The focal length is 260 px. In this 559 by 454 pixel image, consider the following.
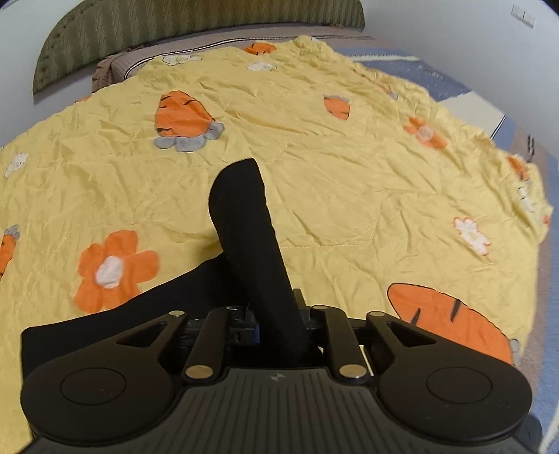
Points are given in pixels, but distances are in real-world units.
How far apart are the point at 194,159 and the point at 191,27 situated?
1082 millimetres

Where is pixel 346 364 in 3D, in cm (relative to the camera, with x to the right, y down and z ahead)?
(1.8, 3.5, 6.2)

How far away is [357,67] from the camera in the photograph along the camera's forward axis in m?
0.620

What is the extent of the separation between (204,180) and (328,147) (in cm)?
17.0

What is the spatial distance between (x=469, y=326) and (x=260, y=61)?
2.150 ft

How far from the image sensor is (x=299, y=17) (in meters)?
1.166

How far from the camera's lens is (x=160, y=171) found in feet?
0.946

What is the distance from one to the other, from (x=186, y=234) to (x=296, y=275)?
0.361 feet

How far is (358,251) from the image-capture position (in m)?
0.248

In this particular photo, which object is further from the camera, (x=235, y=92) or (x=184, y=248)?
(x=235, y=92)

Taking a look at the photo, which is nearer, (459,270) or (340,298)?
(340,298)

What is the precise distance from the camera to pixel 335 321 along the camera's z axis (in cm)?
9.2

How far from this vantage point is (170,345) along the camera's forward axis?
0.233 ft

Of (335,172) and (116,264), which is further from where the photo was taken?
(335,172)

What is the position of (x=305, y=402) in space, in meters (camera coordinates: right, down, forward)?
(0.006, 0.037, 0.049)

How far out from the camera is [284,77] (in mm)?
478

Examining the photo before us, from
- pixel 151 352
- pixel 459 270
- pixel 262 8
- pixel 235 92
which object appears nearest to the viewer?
pixel 151 352

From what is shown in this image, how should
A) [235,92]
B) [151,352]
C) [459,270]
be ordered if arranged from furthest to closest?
[235,92]
[459,270]
[151,352]

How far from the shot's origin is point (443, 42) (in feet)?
3.688

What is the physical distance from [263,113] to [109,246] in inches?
11.47

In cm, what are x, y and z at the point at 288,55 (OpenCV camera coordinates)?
(2.9, -48.4, 59.9)

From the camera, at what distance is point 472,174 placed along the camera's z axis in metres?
0.378

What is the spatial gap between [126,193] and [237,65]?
16.87 inches
